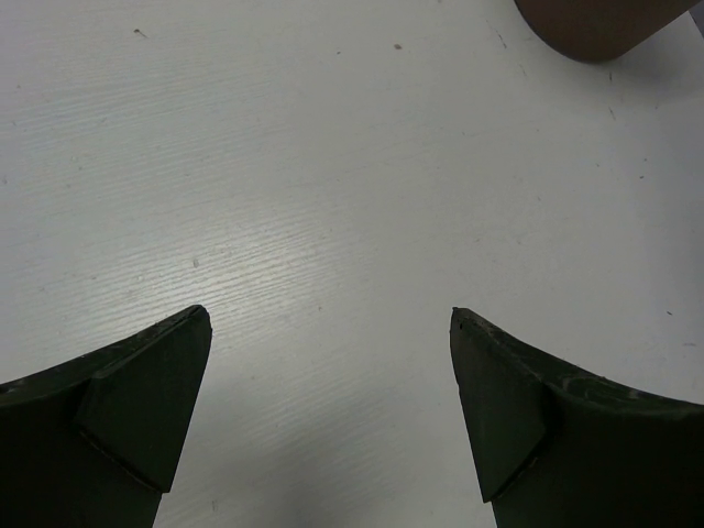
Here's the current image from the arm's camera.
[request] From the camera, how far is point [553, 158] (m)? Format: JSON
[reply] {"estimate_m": 0.390}
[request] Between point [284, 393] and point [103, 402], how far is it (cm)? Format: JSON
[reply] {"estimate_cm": 20.8}
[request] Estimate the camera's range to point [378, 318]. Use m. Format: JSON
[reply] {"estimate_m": 0.314}
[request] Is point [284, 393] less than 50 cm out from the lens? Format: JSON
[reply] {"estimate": true}
